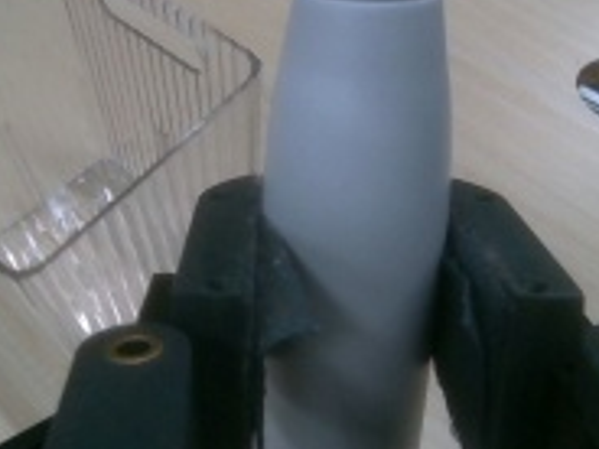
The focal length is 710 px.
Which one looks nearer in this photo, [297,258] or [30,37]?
[297,258]

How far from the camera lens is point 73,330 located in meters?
0.204

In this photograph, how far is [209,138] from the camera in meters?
0.196

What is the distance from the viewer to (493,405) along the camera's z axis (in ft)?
0.251

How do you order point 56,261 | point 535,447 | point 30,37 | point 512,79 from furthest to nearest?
point 512,79
point 30,37
point 56,261
point 535,447

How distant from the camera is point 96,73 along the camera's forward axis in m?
0.273

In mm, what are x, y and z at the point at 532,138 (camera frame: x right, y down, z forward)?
(110, -41, 337)

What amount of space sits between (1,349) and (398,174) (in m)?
0.237

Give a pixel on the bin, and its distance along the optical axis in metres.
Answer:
(53,105), 0.283 metres

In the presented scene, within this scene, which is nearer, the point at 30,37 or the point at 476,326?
the point at 476,326

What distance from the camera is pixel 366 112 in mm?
80

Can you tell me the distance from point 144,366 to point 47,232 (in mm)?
259

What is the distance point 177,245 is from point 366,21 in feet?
0.503

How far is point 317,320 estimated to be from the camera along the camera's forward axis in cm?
8.7

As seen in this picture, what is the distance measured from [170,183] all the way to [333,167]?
12.0cm

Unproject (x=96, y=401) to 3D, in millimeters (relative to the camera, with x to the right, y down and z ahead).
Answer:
(-17, 15, 61)

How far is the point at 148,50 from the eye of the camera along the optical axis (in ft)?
0.791

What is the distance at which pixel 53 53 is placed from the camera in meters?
0.267
